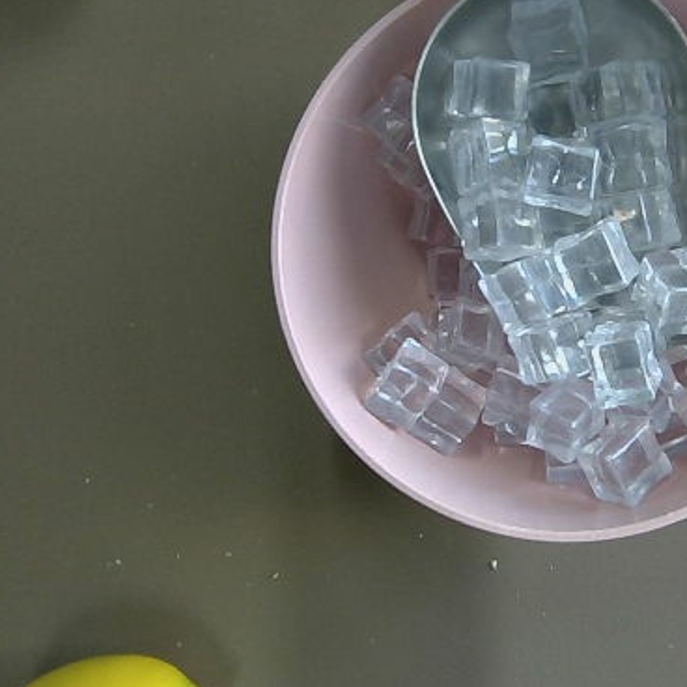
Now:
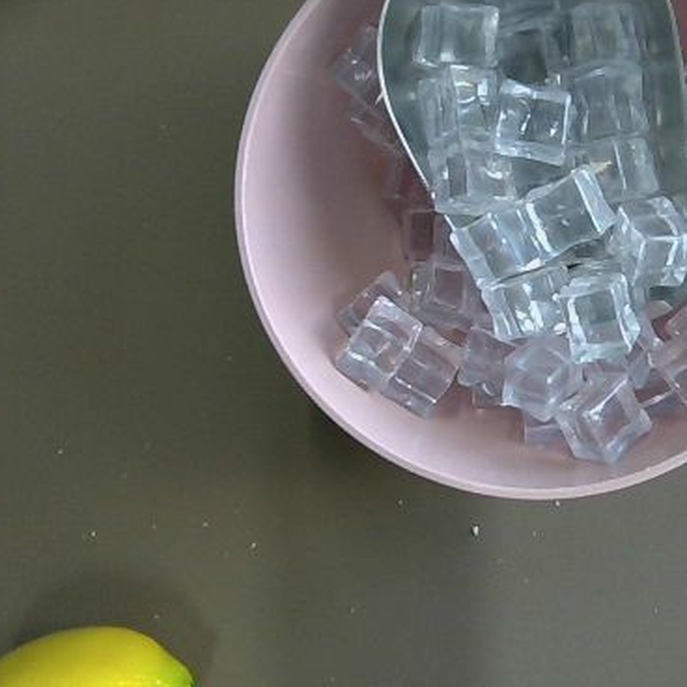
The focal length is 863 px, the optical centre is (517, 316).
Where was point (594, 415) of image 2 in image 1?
[617, 458]
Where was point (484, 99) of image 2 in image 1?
[513, 150]
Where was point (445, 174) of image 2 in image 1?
[474, 222]
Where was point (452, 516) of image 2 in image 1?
[471, 550]
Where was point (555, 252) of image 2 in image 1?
[581, 301]
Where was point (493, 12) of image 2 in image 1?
[524, 67]
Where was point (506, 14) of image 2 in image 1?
[536, 68]
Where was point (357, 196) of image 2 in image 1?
[385, 238]
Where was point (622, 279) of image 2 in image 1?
[646, 327]
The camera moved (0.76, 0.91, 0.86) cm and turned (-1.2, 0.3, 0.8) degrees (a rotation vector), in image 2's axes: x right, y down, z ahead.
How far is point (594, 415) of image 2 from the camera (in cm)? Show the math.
Match in image 1: (617, 458)
Lens distortion: small
With the camera's turn undone = (617, 458) rotated by (1.2, -0.3, -0.8) degrees = (614, 438)
Parallax in y = 438 - 415 = 23 px
Pixels from centre = 438 - 316 = 122 px
Depth = (focal length * move down - pixels from centre * move ahead) / parallax = (863 * 0.91 - 122 * 0.86) / 23 = (785.33 - 104.92) / 23 = 680.41 / 23 = 29.6 cm
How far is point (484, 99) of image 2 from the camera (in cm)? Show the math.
Match in image 1: (513, 150)
Lens distortion: small
With the camera's turn undone = (513, 150) rotated by (1.2, -0.3, -0.8) degrees = (506, 131)
Parallax in y = 131 - 99 = 32 px
Pixels from centre = 131 - 316 = -185 px
Depth = (focal length * move down - pixels from centre * move ahead) / parallax = (863 * 0.91 - (-185) * 0.86) / 32 = (785.33 - (-159.1)) / 32 = 944.43 / 32 = 29.5 cm
